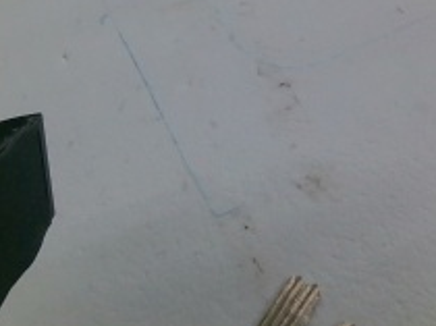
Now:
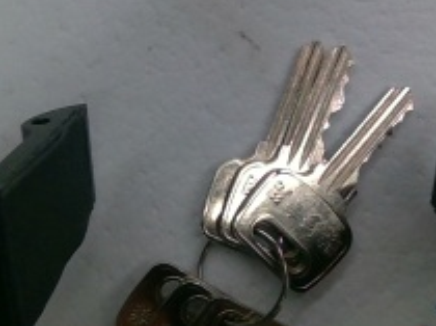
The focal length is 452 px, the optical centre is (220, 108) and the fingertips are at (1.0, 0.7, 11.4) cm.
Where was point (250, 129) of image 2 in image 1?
[243, 324]
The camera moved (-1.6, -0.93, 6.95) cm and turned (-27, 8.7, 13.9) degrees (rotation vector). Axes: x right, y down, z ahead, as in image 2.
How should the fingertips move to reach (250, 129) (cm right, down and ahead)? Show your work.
Same point in image 1: (243, 324)
Lens distortion: small
With the camera's turn undone = (243, 324) rotated by (27, -8.7, -13.9) degrees = (196, 95)
Disparity in x = 196 − 250 = -54 px
Pixels from centre = 196 − 220 = -24 px
Depth = (focal length × move right − pixels from centre × move ahead) ÷ disparity = (452 × (-1.6) − (-24) × 6.95) ÷ (-54) = (-723.2 − (-166.8)) ÷ (-54) = -556.4 ÷ (-54) = 10.3 cm
Right of the camera = (x − centre x) × depth ÷ focal length = (250 − 220) × 10.3 ÷ 452 = 0.7 cm
Down from the camera = (y − centre y) × depth ÷ focal length = (129 − 108) × 10.3 ÷ 452 = 0.5 cm
Offset = (right, down, depth) − fingertips = (0.7, 0.5, 10.3) − (1.0, 0.7, 11.4) = (-0.3, -0.2, -1.1) cm
Between the fingers? yes
